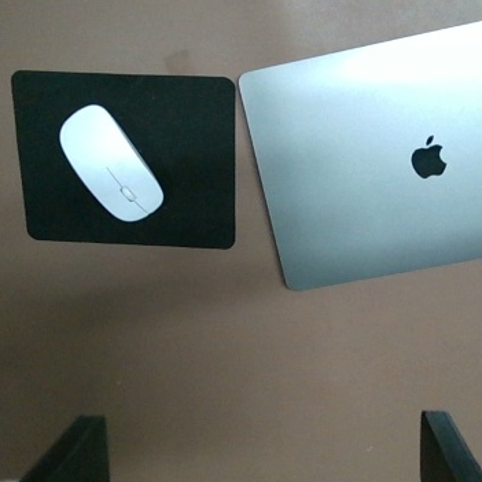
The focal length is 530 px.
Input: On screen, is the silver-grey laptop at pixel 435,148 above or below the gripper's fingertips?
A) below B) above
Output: B) above
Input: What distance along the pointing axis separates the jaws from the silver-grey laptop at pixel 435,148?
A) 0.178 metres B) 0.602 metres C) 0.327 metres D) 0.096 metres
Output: C) 0.327 metres
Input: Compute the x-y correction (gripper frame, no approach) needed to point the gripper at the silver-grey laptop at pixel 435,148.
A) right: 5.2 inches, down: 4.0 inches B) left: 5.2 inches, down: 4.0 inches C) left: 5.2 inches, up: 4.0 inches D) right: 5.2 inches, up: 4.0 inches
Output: D) right: 5.2 inches, up: 4.0 inches
